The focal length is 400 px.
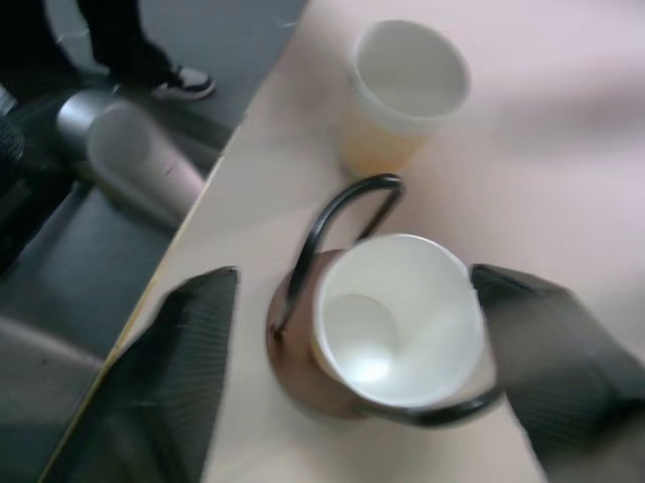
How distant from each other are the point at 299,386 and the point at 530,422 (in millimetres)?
171

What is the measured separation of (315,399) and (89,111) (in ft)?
1.017

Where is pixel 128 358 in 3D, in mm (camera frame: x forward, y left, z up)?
(64, 31, -19)

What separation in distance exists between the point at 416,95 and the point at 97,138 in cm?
27.4

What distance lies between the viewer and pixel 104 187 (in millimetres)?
382

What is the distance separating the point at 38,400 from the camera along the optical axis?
1.258 ft

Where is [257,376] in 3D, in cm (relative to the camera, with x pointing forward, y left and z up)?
(23.2, 3.6, -7.8)

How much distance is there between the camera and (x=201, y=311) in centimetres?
7.6

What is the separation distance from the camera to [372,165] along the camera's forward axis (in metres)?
0.279

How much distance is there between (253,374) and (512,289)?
0.181 meters

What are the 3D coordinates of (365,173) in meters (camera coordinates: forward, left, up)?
(0.291, -0.034, 0.050)

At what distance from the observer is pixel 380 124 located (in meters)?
0.235

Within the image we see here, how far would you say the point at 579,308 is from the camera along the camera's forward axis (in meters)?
0.070

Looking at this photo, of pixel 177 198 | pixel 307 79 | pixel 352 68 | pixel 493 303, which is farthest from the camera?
pixel 177 198

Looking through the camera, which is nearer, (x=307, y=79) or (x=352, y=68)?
(x=352, y=68)

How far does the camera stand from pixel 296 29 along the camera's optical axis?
0.340m

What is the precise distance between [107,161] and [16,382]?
0.732 ft

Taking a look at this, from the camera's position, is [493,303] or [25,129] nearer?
[493,303]

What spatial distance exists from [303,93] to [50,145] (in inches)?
9.01

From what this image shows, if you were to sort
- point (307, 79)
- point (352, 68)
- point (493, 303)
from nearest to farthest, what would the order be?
1. point (493, 303)
2. point (352, 68)
3. point (307, 79)

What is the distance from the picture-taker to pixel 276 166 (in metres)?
0.286

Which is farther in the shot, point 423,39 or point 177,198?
point 177,198

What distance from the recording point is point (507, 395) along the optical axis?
3.32 inches
